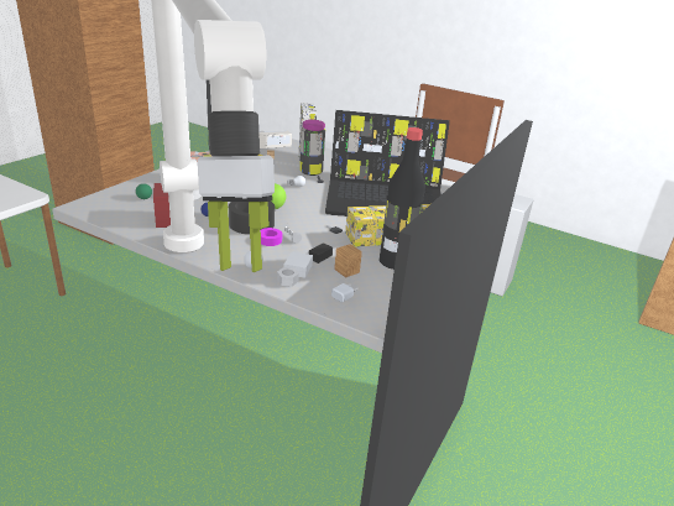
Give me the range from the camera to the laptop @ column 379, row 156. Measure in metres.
1.59 meters.
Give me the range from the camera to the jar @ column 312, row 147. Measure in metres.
1.62 meters.
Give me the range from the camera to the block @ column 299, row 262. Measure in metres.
1.17 meters.
